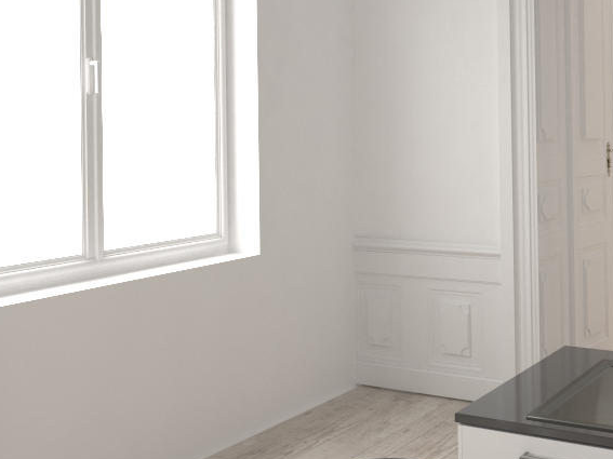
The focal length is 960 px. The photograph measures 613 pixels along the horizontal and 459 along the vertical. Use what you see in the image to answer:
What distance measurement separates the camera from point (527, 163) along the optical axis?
15.5 ft

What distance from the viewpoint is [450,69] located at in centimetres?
491

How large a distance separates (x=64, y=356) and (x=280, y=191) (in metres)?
1.48

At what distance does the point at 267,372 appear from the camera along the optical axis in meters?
4.69

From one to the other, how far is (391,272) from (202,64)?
154 cm

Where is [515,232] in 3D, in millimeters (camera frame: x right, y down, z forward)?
(1043, 15, 4783)

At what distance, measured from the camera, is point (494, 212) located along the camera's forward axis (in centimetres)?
486

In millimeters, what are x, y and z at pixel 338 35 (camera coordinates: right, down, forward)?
(175, -1050, 5089)

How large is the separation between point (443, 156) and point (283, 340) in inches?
49.5

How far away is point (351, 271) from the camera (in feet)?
17.4

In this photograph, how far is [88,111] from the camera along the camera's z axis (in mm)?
3854

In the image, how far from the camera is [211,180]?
15.1 feet

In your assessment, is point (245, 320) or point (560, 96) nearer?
point (245, 320)

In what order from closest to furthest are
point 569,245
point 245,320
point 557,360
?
point 557,360
point 245,320
point 569,245

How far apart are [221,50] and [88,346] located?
1.58 m

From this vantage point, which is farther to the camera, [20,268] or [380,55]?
[380,55]

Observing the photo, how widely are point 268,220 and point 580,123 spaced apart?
1.91m

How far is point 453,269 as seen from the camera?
4.99 meters

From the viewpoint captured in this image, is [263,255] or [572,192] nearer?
[263,255]

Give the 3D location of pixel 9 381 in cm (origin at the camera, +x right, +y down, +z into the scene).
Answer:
(-102, 52, 341)

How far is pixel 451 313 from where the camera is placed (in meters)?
5.03

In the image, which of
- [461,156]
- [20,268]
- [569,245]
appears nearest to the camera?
[20,268]

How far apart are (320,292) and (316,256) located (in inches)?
7.6
